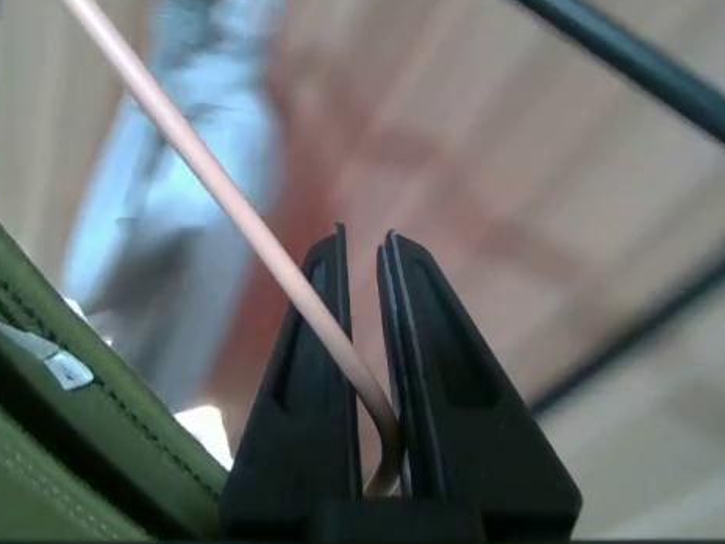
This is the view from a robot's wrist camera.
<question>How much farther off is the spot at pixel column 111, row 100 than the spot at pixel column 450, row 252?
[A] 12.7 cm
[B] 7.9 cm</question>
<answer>[A] 12.7 cm</answer>
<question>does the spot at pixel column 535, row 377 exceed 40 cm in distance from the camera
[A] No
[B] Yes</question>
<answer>[B] Yes</answer>
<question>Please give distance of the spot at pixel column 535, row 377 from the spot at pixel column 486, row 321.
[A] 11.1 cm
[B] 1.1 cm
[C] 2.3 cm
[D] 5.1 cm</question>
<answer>[A] 11.1 cm</answer>
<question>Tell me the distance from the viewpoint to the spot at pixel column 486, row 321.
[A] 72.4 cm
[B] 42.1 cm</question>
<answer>[A] 72.4 cm</answer>
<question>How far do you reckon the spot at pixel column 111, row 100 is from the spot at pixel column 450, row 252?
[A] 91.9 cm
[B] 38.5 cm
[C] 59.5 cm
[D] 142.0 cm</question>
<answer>[C] 59.5 cm</answer>
